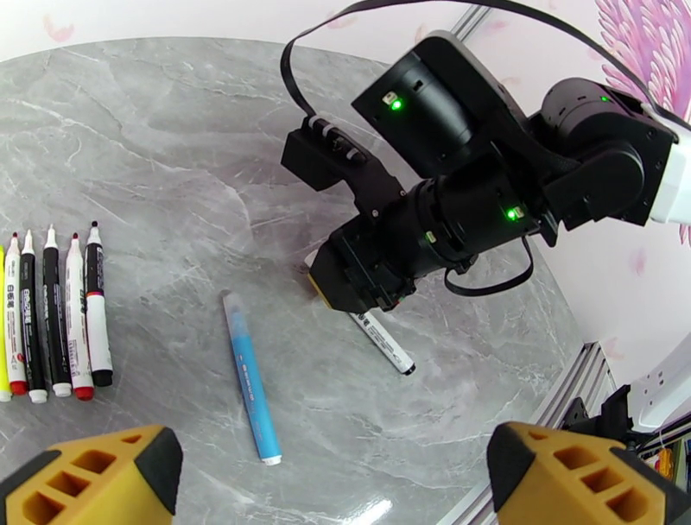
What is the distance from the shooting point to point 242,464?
0.224 m

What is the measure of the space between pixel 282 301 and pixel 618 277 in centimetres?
65.0

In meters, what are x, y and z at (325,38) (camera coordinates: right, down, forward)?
(-0.023, -0.436, 0.570)

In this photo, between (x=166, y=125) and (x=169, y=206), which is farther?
(x=166, y=125)

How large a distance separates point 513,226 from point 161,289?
0.250 m

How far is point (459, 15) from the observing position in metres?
0.625

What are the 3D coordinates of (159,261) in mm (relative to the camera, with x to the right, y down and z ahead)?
(-144, -9, 268)

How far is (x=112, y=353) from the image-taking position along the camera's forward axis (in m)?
0.216

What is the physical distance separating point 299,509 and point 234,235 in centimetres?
23.7

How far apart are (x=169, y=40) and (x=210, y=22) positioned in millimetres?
70

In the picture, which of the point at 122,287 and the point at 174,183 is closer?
the point at 122,287

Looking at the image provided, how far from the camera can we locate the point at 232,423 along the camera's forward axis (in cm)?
23.8

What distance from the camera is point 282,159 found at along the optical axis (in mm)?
265

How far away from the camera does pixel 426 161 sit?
178mm

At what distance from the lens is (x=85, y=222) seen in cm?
24.6

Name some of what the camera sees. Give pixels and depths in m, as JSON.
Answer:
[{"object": "white pen", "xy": [384, 342], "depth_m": 0.327}, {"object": "blue pen", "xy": [250, 381], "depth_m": 0.249}]

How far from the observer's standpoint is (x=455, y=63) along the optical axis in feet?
0.470

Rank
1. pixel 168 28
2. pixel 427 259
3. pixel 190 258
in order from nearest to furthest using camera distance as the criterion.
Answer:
pixel 427 259 < pixel 190 258 < pixel 168 28
